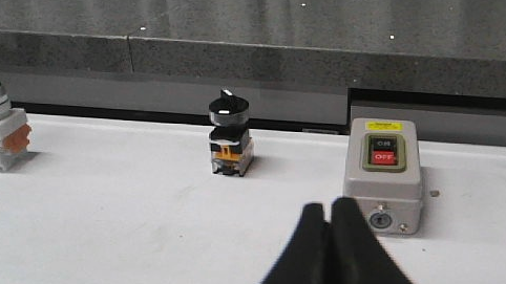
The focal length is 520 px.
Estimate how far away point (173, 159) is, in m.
0.495
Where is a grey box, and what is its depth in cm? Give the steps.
Location: (381, 175)
Edges: (345, 174), (423, 180)
Apparent size = sqrt((423 - 345)**2 + (180 - 174)**2) = 78 px
Physical size ~ 5.8 cm
Distance = focal length * physical size / apparent size = 520 * 5.8 / 78 = 38.7 cm
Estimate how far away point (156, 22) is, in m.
0.569
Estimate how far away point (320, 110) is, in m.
0.548
